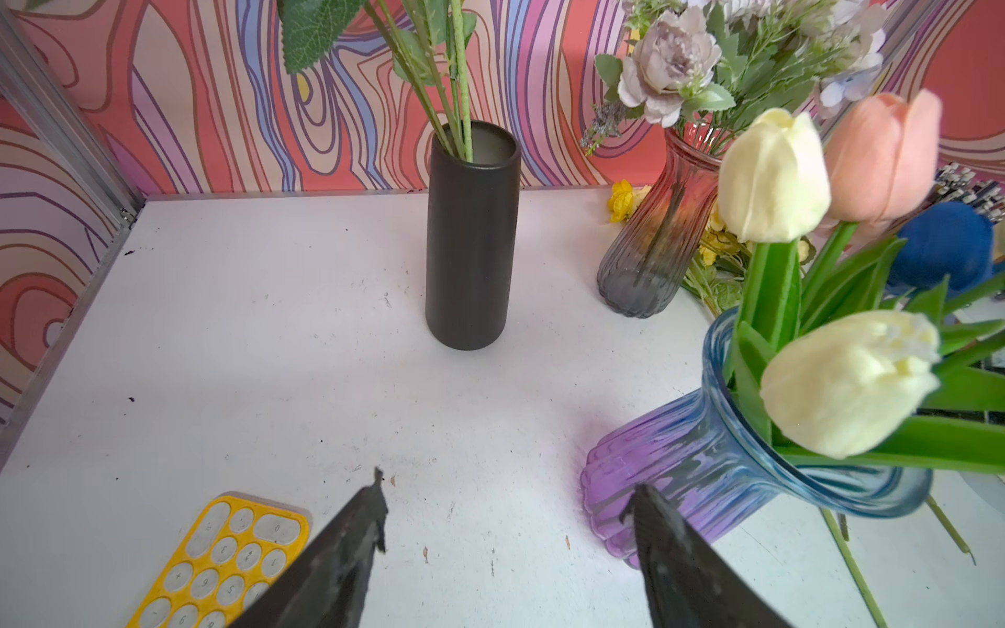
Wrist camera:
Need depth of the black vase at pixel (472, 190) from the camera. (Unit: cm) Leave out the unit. 26.4
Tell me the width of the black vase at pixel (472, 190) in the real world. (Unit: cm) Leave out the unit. 7.7
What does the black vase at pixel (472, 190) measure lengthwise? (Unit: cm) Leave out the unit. 21.1
